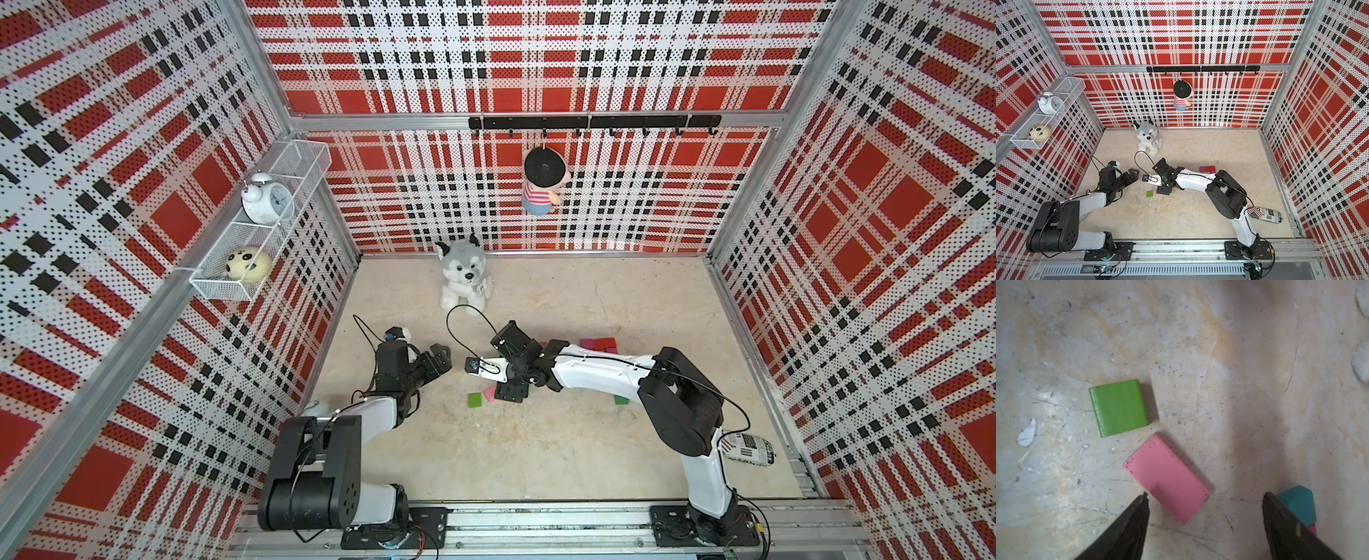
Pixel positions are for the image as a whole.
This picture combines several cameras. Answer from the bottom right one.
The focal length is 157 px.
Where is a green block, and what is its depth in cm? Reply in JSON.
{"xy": [1119, 408], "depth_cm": 10.2}
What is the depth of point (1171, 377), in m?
0.13
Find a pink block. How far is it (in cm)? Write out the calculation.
Location: (1167, 477)
Edges: (1138, 448), (1198, 510)
Apparent size = sqrt((1198 - 1138)^2 + (510 - 448)^2) = 86 px
True size: about 6.0 cm
Distance from the camera = focal length * true size / apparent size = 157 * 6.0 / 86 = 11.0 cm
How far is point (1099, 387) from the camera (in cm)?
9.9
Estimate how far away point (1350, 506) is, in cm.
18.5
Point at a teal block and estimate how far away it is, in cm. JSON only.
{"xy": [1298, 503], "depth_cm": 14.3}
